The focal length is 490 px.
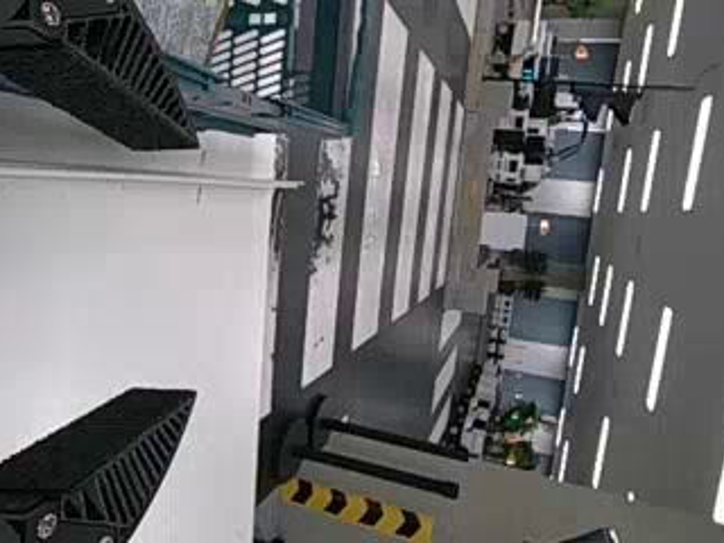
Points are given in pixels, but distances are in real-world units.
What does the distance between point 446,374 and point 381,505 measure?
226.57 inches

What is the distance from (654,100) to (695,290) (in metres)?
4.530

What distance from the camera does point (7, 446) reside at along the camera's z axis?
13.19 inches

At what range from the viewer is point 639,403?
6.328 m

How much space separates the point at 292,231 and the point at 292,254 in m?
0.108

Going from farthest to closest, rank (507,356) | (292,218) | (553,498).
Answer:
(507,356), (553,498), (292,218)

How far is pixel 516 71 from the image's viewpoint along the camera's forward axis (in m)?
6.172

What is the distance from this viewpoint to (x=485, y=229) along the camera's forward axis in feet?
27.647

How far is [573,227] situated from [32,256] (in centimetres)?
1404.2

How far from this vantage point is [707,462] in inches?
156.93

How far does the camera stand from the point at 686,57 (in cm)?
627.6

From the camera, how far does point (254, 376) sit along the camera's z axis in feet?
2.062

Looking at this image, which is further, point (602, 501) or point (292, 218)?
point (602, 501)

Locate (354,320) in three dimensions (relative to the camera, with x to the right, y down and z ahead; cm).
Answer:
(-5.0, 32.3, 326.2)

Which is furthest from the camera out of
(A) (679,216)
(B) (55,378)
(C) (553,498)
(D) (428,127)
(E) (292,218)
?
(A) (679,216)

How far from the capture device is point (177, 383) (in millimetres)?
491

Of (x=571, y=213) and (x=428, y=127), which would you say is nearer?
(x=428, y=127)

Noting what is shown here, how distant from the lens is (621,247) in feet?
29.393

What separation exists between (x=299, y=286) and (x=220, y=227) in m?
1.910

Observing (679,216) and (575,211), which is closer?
(679,216)

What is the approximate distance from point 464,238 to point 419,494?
15.802ft

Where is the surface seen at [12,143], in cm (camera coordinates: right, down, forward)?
(-22.5, -8.2, 31.6)

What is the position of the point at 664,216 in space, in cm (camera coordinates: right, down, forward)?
(404.0, -74.2, 645.4)
